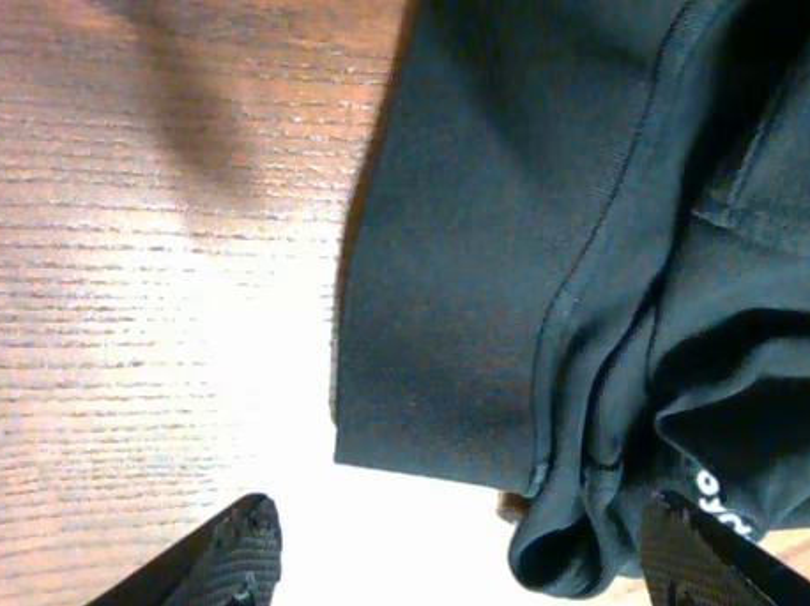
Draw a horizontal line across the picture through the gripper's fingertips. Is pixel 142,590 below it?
Yes.
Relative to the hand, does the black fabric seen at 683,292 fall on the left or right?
Right, I think.
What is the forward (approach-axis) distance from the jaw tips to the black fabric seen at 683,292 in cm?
Close to 8.0 cm.
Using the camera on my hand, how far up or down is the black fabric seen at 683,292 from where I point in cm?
You need 0.7 cm up.
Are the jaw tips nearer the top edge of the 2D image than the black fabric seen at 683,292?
No.
